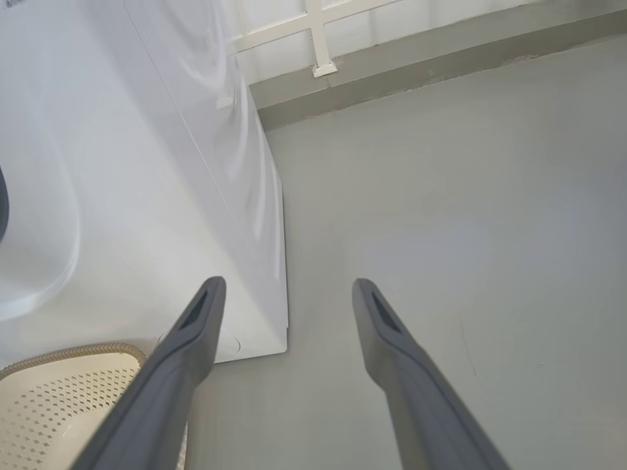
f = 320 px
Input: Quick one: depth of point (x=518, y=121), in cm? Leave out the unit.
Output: 67.6
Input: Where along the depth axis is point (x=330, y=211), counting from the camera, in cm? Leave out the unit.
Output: 61.6
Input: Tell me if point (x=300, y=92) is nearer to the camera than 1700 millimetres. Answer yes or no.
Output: yes
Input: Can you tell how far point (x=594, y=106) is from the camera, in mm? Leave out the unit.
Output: 649
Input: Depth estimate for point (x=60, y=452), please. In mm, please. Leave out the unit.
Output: 414
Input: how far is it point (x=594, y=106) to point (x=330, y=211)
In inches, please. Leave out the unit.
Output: 21.6
